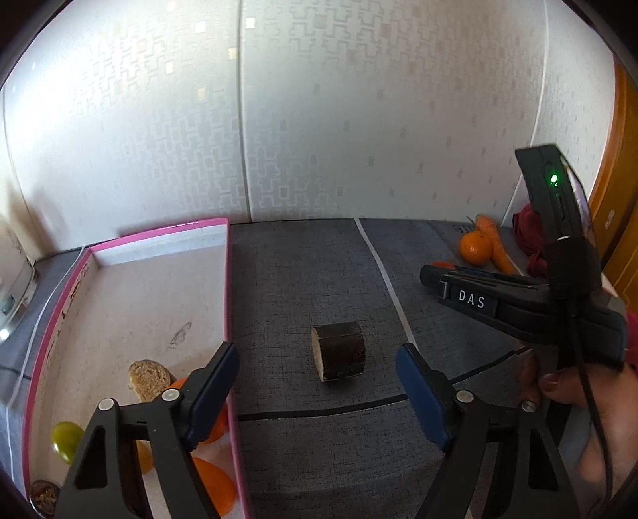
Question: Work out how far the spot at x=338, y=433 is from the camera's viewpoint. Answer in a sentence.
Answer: The depth is 12.3 centimeters.

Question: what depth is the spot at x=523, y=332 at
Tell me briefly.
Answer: About 7.8 centimeters from the camera.

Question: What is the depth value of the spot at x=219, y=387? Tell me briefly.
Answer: 8.3 centimeters, roughly.

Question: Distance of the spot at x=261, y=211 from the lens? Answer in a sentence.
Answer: It's about 26.8 centimeters away.

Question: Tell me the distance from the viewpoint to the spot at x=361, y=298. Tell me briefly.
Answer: 20.0 centimeters.

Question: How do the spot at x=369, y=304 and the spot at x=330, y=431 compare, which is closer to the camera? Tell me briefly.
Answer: The spot at x=330, y=431, I think.

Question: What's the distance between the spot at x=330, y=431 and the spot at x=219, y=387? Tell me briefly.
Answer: Estimated: 7.8 centimeters.

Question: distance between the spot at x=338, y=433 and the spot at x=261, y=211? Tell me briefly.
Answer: approx 23.5 centimeters

